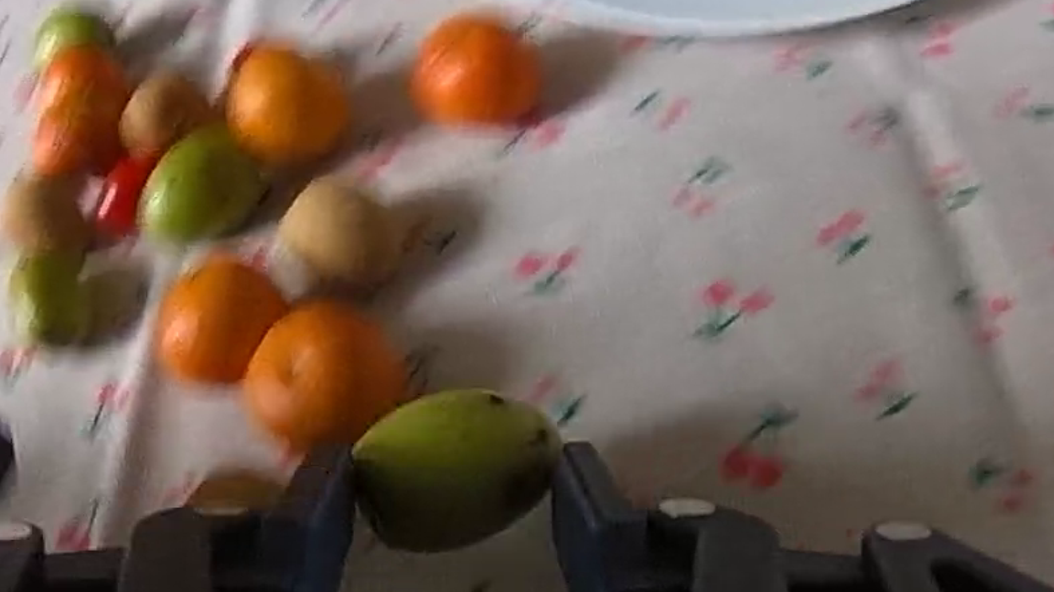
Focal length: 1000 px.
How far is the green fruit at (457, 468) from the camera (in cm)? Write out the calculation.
True span ≈ 2.2 cm
Endpoints: (427, 395), (486, 538)
Apparent span = √((486 − 427)² + (538 − 395)²) = 155 px
Depth = focal length × true span / apparent span = 1000 × 2.2 / 155 = 14.2 cm
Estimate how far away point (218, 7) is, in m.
0.342
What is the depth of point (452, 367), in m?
0.220
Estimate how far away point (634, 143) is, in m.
0.245
